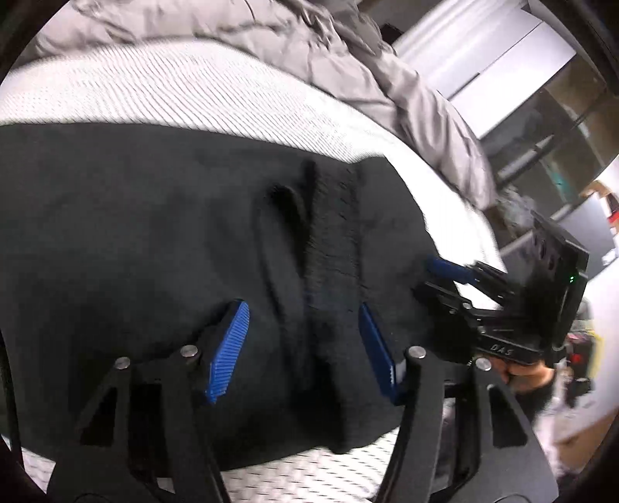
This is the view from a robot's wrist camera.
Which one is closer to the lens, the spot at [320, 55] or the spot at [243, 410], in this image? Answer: the spot at [243, 410]
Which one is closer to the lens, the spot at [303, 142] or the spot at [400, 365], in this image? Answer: the spot at [400, 365]
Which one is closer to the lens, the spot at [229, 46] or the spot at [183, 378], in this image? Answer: the spot at [183, 378]
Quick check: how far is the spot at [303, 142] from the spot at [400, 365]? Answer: approx. 29.6 centimetres
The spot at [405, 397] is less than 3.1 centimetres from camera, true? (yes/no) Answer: no
